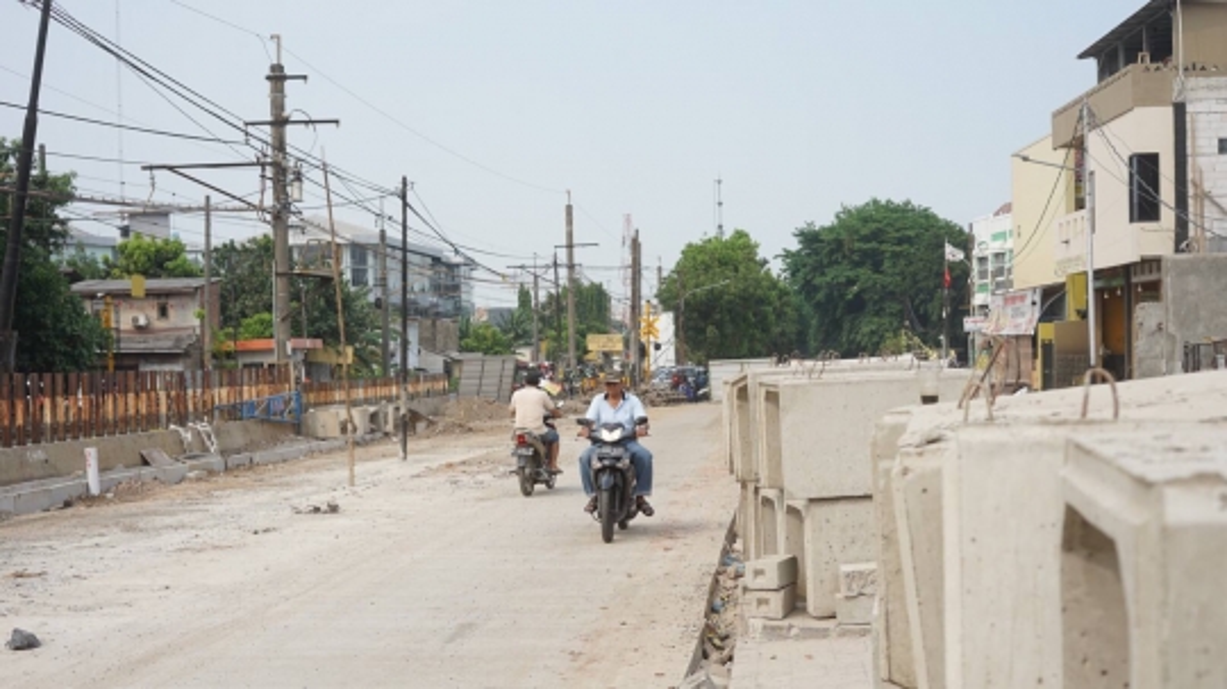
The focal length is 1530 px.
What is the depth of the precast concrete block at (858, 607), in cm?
853.1
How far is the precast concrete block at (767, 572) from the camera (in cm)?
893.4
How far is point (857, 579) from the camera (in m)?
8.461
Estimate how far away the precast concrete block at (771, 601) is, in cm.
896.9
